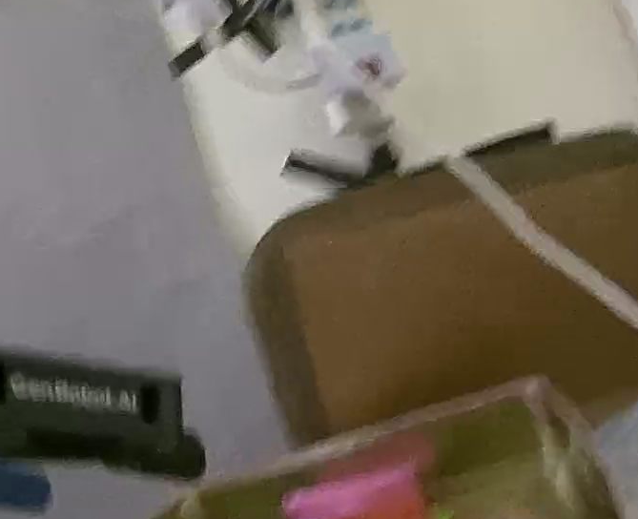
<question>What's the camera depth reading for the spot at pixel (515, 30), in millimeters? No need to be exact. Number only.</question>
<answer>592</answer>
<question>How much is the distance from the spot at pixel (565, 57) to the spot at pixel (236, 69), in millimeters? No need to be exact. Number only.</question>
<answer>285</answer>
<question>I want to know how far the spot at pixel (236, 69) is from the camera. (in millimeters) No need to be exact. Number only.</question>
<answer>603</answer>
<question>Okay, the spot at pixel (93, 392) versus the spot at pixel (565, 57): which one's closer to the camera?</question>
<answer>spot at pixel (93, 392)</answer>
